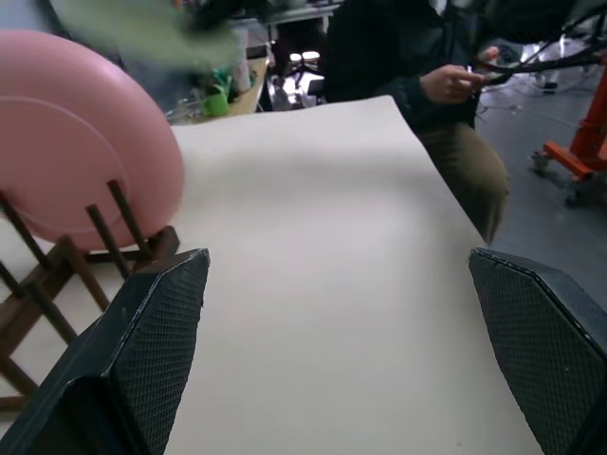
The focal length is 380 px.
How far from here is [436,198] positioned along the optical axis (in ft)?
1.244

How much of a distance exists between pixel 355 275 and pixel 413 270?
0.047 meters

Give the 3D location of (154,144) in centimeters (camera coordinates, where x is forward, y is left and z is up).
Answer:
(28.3, 11.4, 6.5)

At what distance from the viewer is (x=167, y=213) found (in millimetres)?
332

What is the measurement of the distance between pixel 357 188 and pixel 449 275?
16.0cm

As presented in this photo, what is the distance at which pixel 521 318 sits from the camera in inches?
3.05

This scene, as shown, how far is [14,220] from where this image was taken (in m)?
0.317

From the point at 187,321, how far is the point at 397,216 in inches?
11.97

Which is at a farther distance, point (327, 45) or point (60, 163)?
point (327, 45)

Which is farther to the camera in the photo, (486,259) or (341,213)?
(341,213)

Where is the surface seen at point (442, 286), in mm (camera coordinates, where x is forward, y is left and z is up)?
(280, -104, -43)

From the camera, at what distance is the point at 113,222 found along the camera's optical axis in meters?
0.323

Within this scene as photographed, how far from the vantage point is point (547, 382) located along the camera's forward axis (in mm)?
69

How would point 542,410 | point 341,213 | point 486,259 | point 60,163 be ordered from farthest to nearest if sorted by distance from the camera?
point 341,213 → point 60,163 → point 486,259 → point 542,410

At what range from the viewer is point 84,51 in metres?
0.257

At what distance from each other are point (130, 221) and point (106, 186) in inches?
1.32

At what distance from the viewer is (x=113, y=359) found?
5.7 cm

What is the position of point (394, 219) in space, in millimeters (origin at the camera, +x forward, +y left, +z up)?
(359, -87, 10)

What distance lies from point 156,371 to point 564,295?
77 millimetres

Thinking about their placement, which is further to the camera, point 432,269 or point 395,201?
point 395,201

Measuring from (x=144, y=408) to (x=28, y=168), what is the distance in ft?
1.021

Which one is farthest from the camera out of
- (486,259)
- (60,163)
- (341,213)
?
(341,213)

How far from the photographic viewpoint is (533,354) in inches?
2.87
